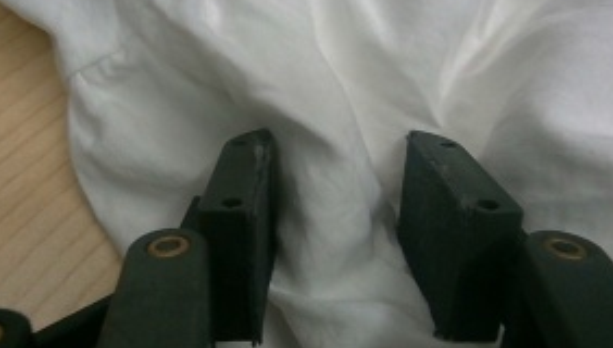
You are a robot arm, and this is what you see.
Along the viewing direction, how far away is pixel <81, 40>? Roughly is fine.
about 13cm
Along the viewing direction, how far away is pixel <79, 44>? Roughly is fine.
about 13cm
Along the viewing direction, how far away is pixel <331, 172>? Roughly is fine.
about 10cm
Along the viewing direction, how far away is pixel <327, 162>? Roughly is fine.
about 10cm
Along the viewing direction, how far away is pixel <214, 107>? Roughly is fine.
about 12cm
